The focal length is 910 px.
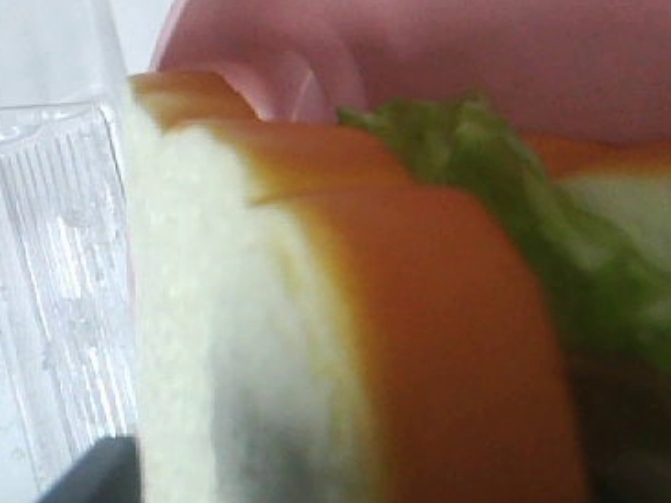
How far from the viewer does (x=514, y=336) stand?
9.1 cm

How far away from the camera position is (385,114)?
0.477 ft

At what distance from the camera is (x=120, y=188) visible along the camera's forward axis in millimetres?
286

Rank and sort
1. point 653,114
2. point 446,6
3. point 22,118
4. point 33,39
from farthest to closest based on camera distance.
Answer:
1. point 33,39
2. point 22,118
3. point 446,6
4. point 653,114

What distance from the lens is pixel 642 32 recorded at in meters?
0.130

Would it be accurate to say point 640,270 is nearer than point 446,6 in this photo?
Yes

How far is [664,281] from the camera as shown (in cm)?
11.1

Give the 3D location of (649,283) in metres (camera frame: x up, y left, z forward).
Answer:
(-0.004, -0.038, 0.112)

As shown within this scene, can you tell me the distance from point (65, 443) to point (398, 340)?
32.3 cm

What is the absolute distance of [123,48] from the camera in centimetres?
26.5

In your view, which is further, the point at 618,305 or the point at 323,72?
the point at 323,72

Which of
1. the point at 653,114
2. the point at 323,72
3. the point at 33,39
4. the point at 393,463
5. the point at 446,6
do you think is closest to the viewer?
the point at 393,463

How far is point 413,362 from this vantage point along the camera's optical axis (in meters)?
0.087

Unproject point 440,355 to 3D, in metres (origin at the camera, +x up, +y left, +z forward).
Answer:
(-0.010, -0.010, 0.088)

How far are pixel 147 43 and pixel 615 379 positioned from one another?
17.8 cm

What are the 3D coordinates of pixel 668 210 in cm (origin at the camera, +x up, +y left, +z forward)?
(0.5, -3.9, 11.1)

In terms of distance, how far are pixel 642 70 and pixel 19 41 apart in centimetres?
25.2

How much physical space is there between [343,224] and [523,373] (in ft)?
0.076

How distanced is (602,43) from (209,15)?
0.078 meters

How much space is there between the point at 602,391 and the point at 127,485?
0.060 metres

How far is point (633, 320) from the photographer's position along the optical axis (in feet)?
0.373

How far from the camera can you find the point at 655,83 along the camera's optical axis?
0.131 meters

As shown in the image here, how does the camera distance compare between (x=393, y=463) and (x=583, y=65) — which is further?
(x=583, y=65)
